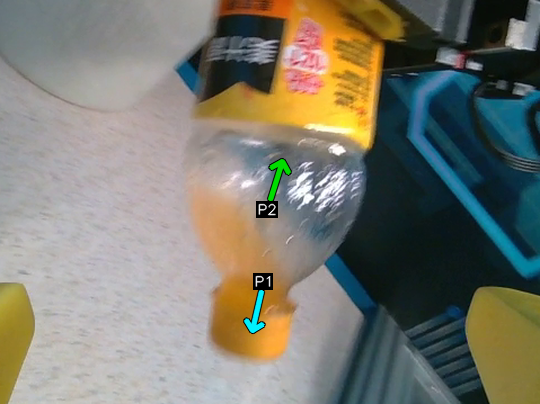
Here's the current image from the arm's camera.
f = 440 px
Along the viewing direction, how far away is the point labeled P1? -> Roughly 0.148 meters
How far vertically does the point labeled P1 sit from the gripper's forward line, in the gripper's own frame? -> Down by 0.050 meters
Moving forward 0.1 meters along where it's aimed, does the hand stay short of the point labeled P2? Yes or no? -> No
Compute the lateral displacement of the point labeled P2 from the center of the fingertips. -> Right by 0.011 meters
